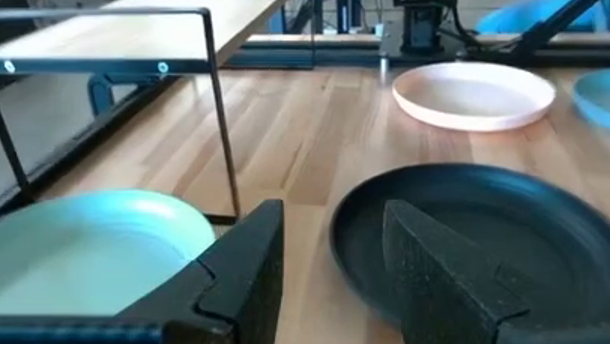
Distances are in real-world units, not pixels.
Q1. Can you estimate how far the spot at x=373, y=77 is from the spot at x=471, y=205?
A1. 33.8 centimeters

Q2. From the camera, how far is the spot at x=510, y=23?
A2. 209.6 centimeters

Q3. The spot at x=495, y=208 — depth?
A3. 40.2 centimeters

Q4. Seen from the camera, which is farther off, the spot at x=166, y=56 or the spot at x=471, y=205?
A4. the spot at x=471, y=205

Q5. How far away from the viewer does the spot at x=65, y=178 sit?
A5. 49.9 centimeters

